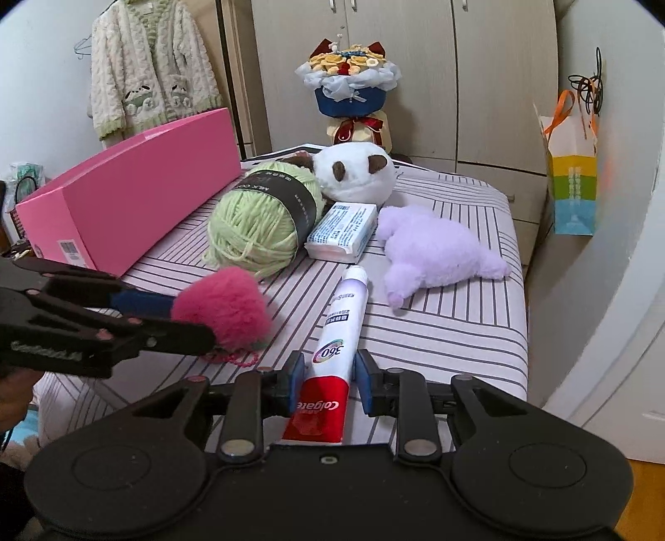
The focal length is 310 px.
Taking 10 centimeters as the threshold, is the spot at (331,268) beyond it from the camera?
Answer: Yes
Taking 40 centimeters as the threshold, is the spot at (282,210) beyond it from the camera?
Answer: No
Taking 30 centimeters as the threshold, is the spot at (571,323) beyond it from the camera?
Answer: Yes
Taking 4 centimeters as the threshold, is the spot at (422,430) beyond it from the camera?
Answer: Yes
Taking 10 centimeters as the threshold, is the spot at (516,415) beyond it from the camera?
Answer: No
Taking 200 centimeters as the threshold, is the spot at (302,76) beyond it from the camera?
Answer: No
